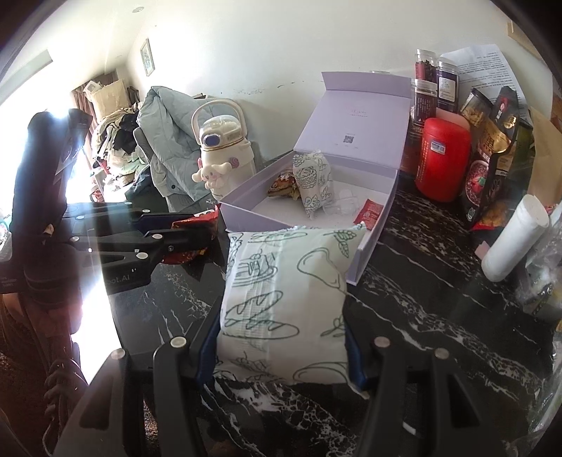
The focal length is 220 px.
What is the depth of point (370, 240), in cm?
23.6
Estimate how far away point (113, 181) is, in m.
1.731
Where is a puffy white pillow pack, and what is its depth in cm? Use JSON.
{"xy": [281, 321], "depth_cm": 7.9}
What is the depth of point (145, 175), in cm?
91.6
